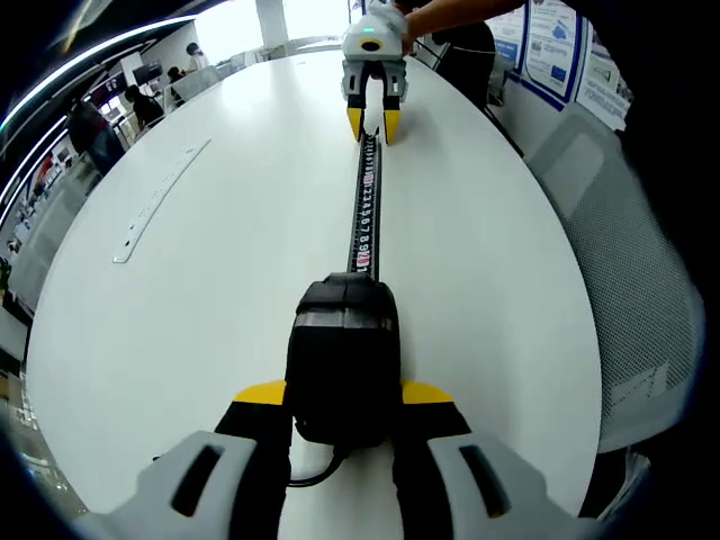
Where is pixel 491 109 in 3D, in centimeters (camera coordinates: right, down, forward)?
(167.6, -198.8, 196.9)

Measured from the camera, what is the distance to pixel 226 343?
0.534 feet

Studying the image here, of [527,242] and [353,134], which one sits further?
[353,134]

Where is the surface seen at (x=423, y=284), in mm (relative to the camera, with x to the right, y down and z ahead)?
(57, 7, 183)

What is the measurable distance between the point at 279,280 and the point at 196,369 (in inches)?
4.14

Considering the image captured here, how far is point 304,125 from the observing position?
34.1cm

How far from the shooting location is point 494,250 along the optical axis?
0.197 meters

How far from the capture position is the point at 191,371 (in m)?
0.150

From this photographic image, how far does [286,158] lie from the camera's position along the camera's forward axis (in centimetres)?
28.5

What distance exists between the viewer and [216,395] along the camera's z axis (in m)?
0.142

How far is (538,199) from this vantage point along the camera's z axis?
23.7 cm

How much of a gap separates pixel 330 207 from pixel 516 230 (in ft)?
0.666

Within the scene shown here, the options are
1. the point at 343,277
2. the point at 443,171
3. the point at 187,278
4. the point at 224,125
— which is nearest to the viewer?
the point at 343,277

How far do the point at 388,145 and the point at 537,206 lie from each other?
0.717 feet

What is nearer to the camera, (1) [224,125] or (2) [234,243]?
(2) [234,243]

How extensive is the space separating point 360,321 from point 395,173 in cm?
22.2

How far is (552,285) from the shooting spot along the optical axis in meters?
0.174
